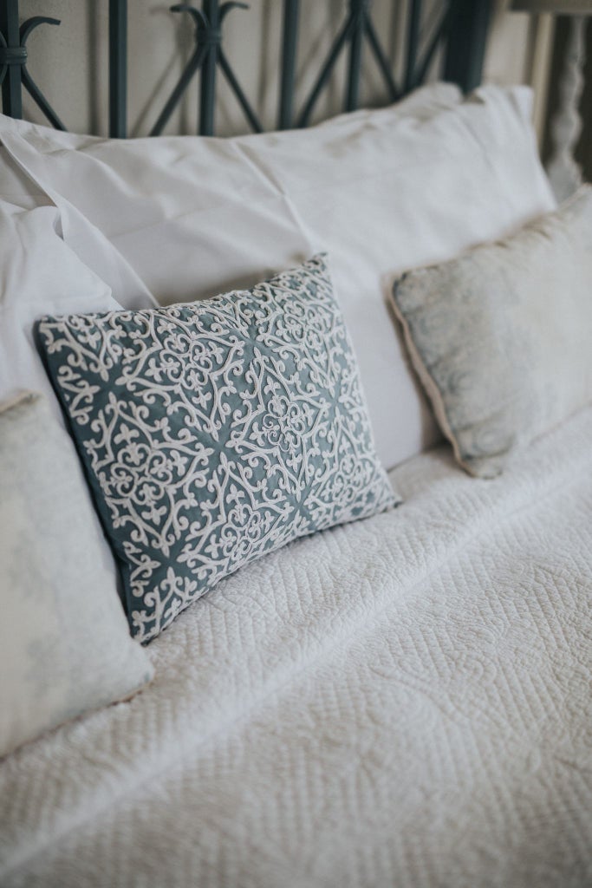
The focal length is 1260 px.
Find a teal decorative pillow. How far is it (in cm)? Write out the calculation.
Pixel: (216, 432)
Edges: (109, 535), (338, 309)
Size in the image = sqrt((338 - 109)^2 + (535 - 309)^2) = 322 px
True size ≈ 41.0 cm
Distance from the camera = focal length * true size / size in the image = 1260 * 41.0 / 322 = 160.4 cm
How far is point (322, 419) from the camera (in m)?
1.716
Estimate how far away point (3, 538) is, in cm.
139.0
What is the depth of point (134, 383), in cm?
154.9
